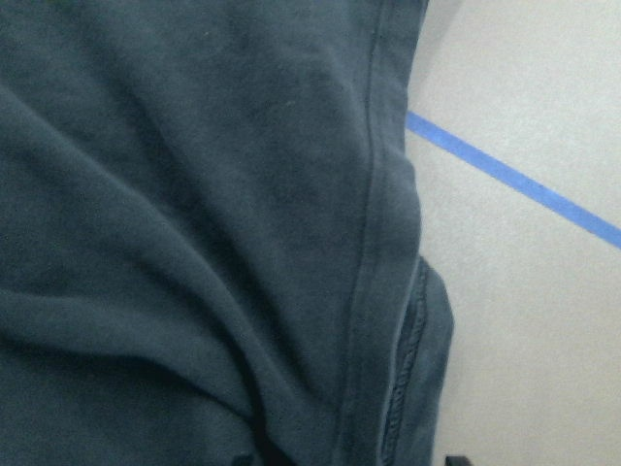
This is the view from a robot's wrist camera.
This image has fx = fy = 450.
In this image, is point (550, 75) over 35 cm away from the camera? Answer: No.
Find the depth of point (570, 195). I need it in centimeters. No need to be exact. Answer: 23 cm.
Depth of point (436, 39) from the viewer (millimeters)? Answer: 245 mm.
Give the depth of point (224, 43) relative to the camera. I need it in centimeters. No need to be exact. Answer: 21 cm.
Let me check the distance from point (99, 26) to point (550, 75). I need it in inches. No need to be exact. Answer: 9 in.
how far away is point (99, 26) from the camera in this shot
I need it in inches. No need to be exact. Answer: 8 in.
